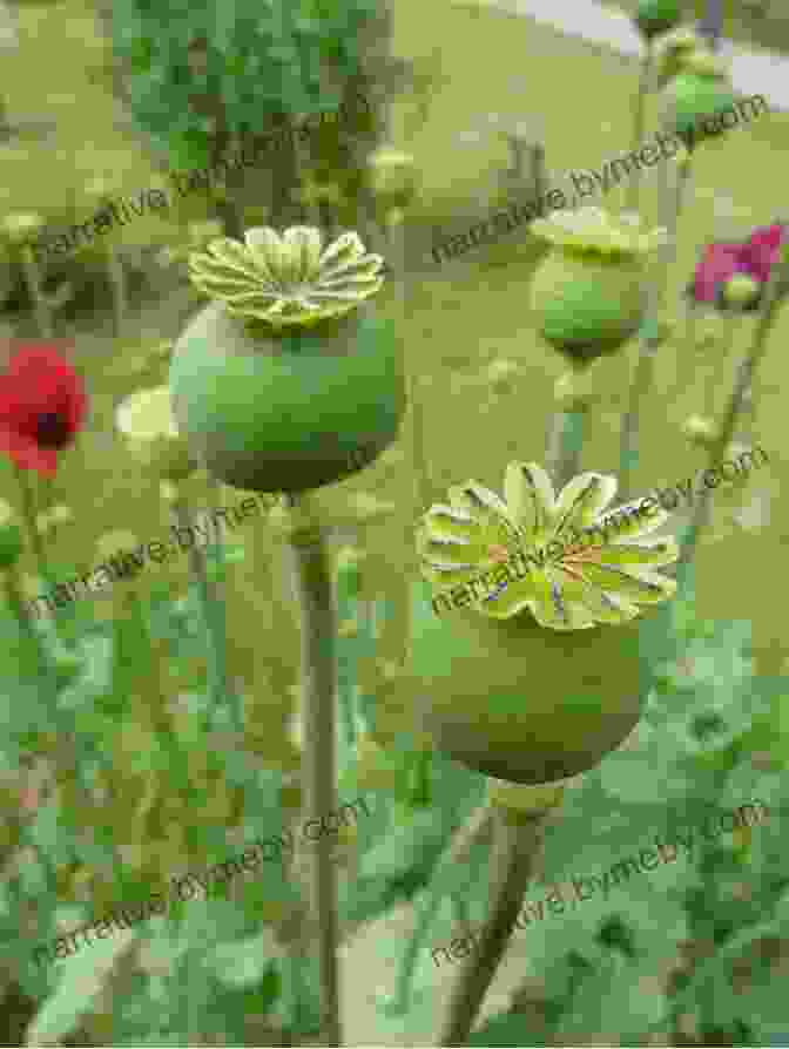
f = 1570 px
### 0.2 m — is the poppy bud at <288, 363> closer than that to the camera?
no

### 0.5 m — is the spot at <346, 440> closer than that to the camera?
yes

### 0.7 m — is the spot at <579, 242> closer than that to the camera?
yes

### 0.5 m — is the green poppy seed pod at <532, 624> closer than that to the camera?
yes

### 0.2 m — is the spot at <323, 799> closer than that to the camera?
no

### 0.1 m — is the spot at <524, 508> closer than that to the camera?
no

